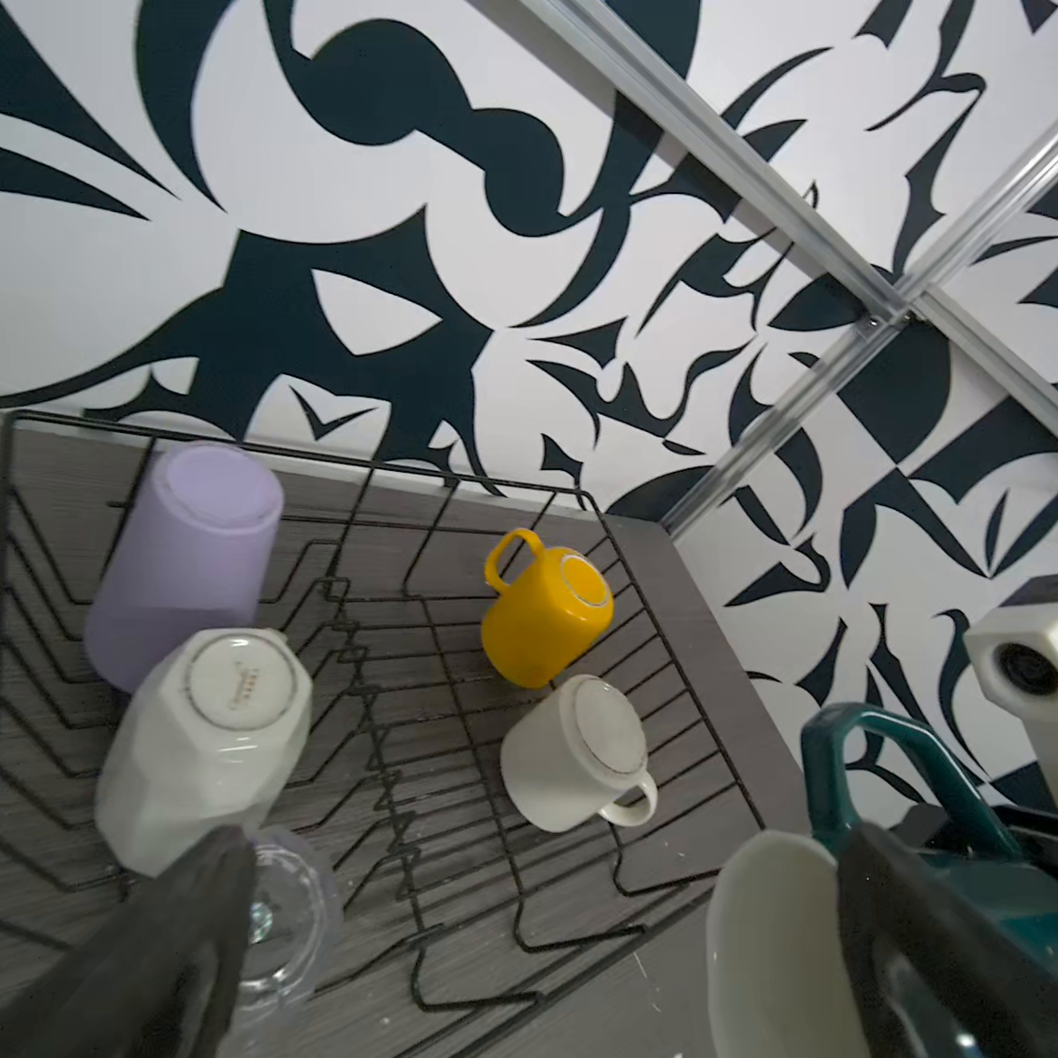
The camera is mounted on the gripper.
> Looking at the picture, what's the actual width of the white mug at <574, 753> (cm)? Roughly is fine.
around 11 centimeters
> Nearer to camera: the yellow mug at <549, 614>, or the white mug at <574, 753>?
the white mug
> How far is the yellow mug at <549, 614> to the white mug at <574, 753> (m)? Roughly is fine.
around 0.11 meters
